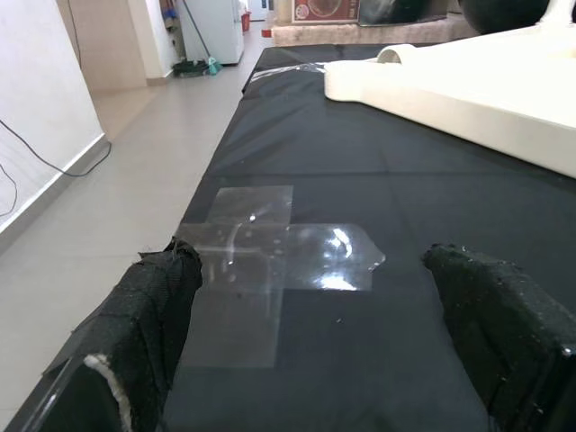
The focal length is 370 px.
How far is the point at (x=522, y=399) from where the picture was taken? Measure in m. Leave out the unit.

0.065

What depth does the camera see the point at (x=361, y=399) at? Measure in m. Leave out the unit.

0.161

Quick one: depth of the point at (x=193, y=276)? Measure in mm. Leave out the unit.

97

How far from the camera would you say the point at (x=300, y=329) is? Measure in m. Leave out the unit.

0.194

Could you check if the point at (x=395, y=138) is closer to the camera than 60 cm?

Yep.

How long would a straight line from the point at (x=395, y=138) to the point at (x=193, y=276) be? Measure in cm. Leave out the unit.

32.7

